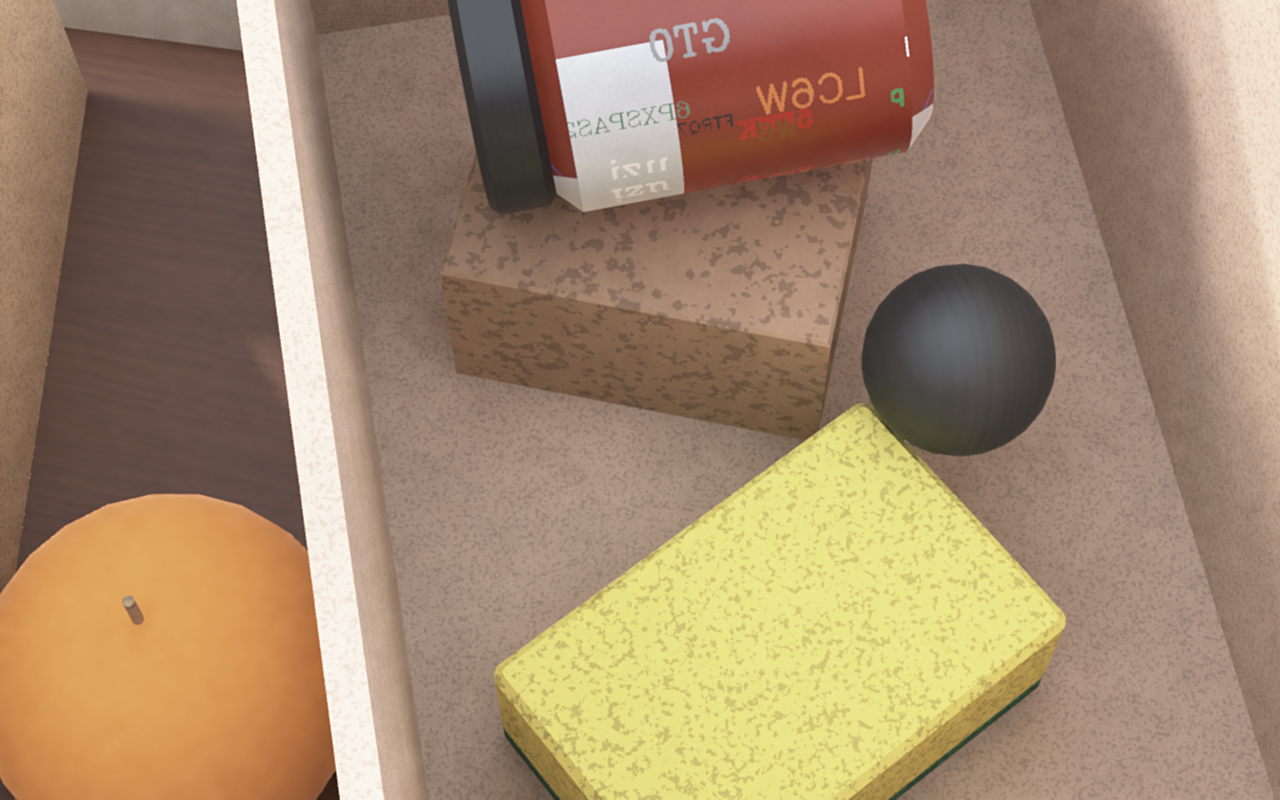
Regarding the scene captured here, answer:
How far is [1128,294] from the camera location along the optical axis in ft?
1.918

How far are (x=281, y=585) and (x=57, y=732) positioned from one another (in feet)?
0.175

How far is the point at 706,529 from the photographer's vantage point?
0.522 meters

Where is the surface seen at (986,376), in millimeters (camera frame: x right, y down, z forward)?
(74, -5, 509)

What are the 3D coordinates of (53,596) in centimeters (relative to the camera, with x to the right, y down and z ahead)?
(-12.0, 4.0, 48.6)

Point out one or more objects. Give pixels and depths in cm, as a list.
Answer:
- ball [958,360]: 50.9 cm

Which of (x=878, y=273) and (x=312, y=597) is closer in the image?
(x=312, y=597)

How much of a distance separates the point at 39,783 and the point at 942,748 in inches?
7.59

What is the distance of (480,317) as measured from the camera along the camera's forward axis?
553 millimetres

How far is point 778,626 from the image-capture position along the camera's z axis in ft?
1.679

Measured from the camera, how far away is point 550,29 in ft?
1.612

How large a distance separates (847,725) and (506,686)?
73 mm

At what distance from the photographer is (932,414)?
51.4cm

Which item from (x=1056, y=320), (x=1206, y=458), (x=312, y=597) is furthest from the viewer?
(x=1056, y=320)

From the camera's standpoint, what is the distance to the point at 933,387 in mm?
511

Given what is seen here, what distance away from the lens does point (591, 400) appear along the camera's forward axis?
0.580 meters

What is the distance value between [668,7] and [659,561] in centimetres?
11.9

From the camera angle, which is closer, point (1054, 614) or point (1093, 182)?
point (1054, 614)
